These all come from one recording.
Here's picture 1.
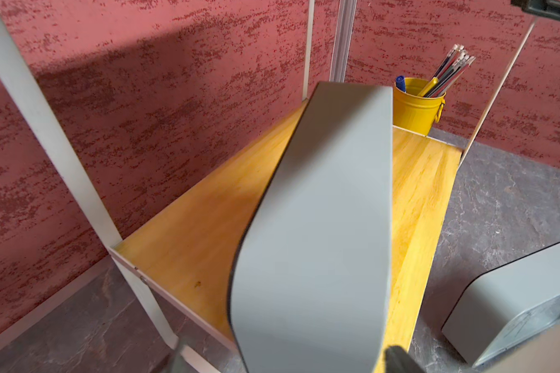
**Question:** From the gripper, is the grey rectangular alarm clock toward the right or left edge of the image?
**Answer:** Right.

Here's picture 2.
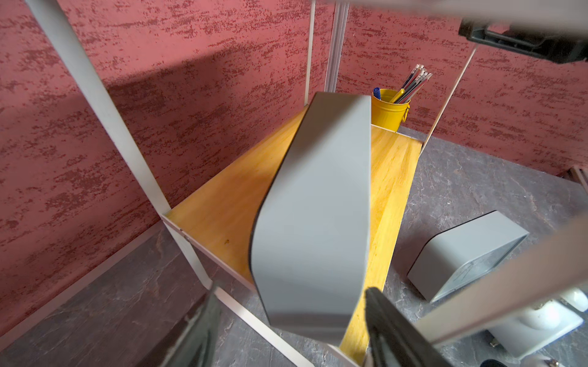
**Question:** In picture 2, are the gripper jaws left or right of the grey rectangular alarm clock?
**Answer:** Left.

